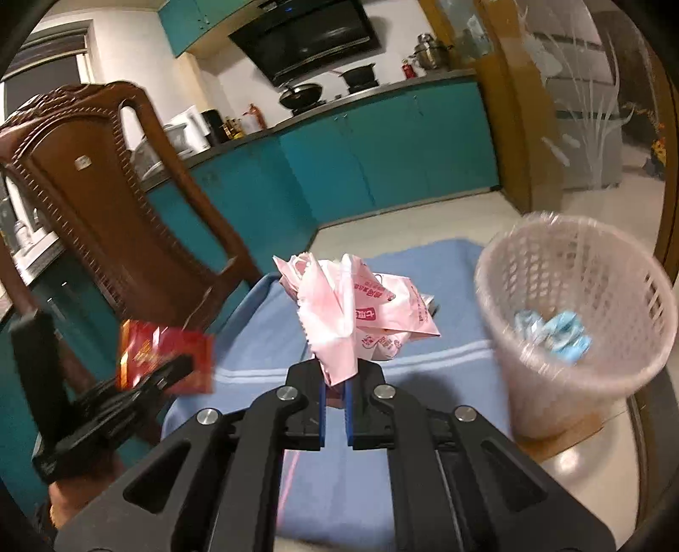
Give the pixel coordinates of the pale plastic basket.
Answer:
(551, 381)

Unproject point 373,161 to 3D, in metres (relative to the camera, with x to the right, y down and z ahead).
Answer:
(0.226, -0.691, 1.466)

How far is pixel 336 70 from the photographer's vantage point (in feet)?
4.87

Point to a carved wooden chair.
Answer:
(106, 191)

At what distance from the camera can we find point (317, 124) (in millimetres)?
1381

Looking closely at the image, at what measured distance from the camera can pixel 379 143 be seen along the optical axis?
1391mm

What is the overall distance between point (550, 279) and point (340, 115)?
4.641 ft

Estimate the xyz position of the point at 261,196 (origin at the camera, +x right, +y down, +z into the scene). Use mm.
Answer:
(-378, -399, 1240)

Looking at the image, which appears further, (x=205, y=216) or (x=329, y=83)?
(x=329, y=83)

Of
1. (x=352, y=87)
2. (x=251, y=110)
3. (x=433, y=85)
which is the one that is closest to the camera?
(x=433, y=85)

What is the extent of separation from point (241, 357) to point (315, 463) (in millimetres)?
231

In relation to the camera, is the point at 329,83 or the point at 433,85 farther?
the point at 329,83

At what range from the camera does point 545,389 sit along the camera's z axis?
0.17 metres

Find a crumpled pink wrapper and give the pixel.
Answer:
(352, 314)

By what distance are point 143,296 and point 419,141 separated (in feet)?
4.98

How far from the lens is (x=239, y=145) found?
1.11 meters

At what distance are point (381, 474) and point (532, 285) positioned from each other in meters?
0.36

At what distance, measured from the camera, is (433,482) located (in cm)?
4.2

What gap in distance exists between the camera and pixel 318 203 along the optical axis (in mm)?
1712

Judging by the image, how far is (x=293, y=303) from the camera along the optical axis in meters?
0.46
